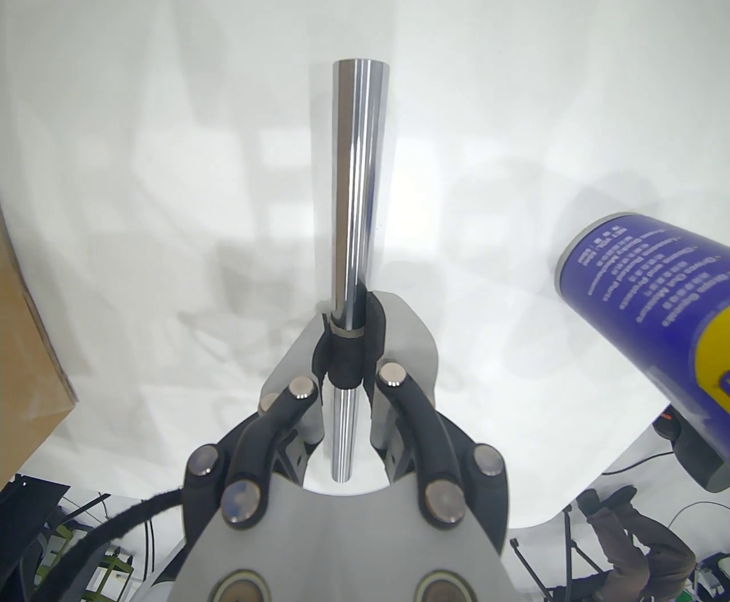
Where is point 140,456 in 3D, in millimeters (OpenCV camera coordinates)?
(-180, 128, 215)

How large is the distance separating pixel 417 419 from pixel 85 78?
157 mm

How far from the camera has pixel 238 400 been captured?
0.568ft

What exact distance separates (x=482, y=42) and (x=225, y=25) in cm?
8.0

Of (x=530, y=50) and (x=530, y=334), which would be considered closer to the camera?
(x=530, y=50)

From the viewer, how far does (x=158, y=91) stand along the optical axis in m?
0.09

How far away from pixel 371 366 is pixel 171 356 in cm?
12.1

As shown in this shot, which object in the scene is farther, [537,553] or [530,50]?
[537,553]

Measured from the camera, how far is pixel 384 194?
0.10 metres

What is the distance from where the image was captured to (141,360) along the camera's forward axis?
0.16m

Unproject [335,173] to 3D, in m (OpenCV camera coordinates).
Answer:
(-0.008, -0.042, 0.090)

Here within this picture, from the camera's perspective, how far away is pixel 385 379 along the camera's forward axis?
0.08 meters

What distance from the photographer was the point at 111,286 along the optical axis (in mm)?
130

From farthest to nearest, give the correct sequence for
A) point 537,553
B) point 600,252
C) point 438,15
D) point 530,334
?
point 537,553 > point 530,334 > point 600,252 > point 438,15

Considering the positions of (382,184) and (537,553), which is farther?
(537,553)

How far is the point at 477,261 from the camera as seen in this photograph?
118 mm

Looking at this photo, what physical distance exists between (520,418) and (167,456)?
26.4cm

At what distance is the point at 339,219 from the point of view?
0.10 metres

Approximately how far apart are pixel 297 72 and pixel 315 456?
9.06 inches

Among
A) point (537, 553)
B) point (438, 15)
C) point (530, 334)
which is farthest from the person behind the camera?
point (537, 553)

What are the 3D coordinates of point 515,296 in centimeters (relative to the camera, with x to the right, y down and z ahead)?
(7.2, -0.1, 12.7)

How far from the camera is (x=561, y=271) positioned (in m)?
0.12

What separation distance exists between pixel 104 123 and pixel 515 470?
307mm
